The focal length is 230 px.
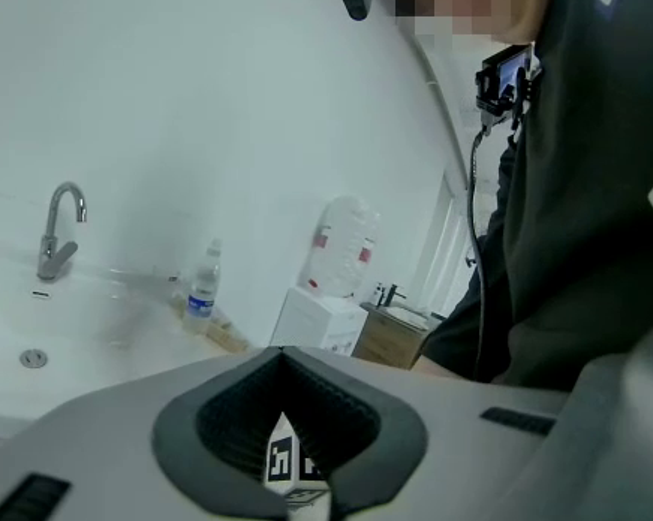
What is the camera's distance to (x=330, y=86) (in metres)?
0.895

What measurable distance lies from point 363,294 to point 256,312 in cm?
94.5

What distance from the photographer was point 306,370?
0.298 feet

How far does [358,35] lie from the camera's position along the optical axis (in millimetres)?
925

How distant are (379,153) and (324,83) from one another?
2.004 ft

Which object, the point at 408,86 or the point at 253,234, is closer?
the point at 253,234

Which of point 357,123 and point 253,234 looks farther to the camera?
point 357,123

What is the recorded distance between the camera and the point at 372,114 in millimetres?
1194

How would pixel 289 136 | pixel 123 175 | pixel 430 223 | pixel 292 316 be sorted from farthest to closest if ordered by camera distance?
pixel 430 223
pixel 292 316
pixel 289 136
pixel 123 175

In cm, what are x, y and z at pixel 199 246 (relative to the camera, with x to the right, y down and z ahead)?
(-42.6, -4.4, 68.4)

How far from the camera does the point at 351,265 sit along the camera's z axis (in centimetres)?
104.2

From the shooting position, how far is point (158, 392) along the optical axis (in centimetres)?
5.8

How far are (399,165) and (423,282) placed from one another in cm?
229.6

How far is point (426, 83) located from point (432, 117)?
336 millimetres

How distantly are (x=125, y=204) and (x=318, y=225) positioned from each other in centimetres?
83.2

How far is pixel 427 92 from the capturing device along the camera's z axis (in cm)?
174.2

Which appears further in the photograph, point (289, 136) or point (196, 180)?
point (289, 136)

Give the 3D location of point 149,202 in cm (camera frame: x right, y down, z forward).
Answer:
(-51.0, -16.4, 51.4)

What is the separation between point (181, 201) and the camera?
0.591 metres

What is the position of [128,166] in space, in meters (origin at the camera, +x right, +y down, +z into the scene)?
(-0.536, -0.255, 0.437)

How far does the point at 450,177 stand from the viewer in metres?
2.919

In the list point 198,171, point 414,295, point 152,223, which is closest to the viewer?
point 152,223

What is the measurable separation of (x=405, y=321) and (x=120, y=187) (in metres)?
1.719
